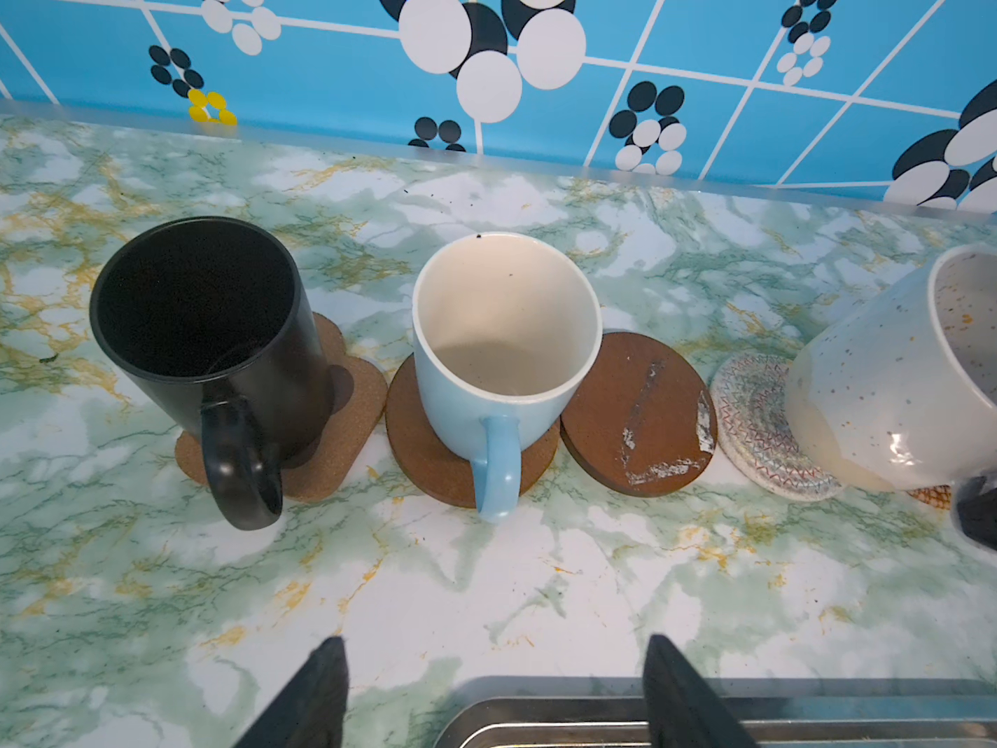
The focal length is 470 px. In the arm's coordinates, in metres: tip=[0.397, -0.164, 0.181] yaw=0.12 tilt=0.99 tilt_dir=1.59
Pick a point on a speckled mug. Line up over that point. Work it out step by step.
Speckled mug: at (961, 380)
Going straight down, the gripper lands at: (438, 672)
Offset right in the image ≈ 0.187 m
Offset up in the image ≈ 0.088 m
Image right, in the arm's axes = (cos(yaw), sin(yaw)) = (cos(0.12), sin(0.12)) = (0.993, 0.120)
Image up, in the arm's axes = (-sin(yaw), cos(yaw)) = (-0.120, 0.993)
Move = offset right × image right + offset up × image up = 0.187 × (0.993, 0.120) + 0.088 × (-0.120, 0.993) = (0.175, 0.110) m
Target = tip + move = (0.397, -0.164) + (0.175, 0.110) = (0.572, -0.054) m
Distance to move = √(0.175² + 0.110²) = 0.207 m
Lined up to begin with (within 0.02 m)? 0.207 ≥ 0.02, so no
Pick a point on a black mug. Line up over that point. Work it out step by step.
Black mug: at (200, 307)
Going straight down, the gripper lands at: (438, 672)
Offset right in the image ≈ -0.135 m
Offset up in the image ≈ 0.154 m
Image right, in the arm's axes = (cos(yaw), sin(yaw)) = (cos(0.12), sin(0.12)) = (0.993, 0.120)
Image up, in the arm's axes = (-sin(yaw), cos(yaw)) = (-0.120, 0.993)
Move = offset right × image right + offset up × image up = -0.135 × (0.993, 0.120) + 0.154 × (-0.120, 0.993) = (-0.153, 0.137) m
Target = tip + move = (0.397, -0.164) + (-0.153, 0.137) = (0.244, -0.027) m
Distance to move = √((-0.153)² + 0.137²) = 0.205 m
Lined up to begin with (within 0.02 m)? 0.205 ≥ 0.02, so no
